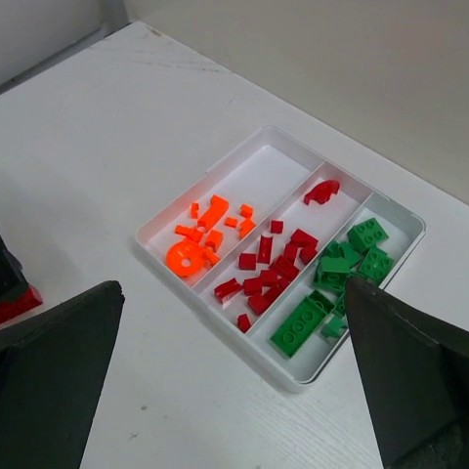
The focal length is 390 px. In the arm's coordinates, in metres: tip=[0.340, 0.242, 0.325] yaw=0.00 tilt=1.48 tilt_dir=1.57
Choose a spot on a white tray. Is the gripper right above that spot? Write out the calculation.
White tray: pixel (267, 173)
Going straight down, the gripper lands at: (223, 422)
Error right in the picture ≈ 0.054 m
Error up in the picture ≈ 0.329 m
Picture right, in the arm's axes = (cos(yaw), sin(yaw)) = (cos(0.00), sin(0.00)) = (1.000, 0.000)
Picture up, in the arm's axes = (-sin(yaw), cos(yaw)) = (0.000, 1.000)
Move = error right × picture right + error up × picture up = 0.054 × (1.000, 0.000) + 0.329 × (0.000, 1.000) = (0.054, 0.329) m
New position = tip + move = (0.340, 0.242) + (0.054, 0.329) = (0.394, 0.571) m
Length of the move = √(0.054² + 0.329²) = 0.333 m
Lined up (within 0.02 m)? 0.333 ≥ 0.02, so no
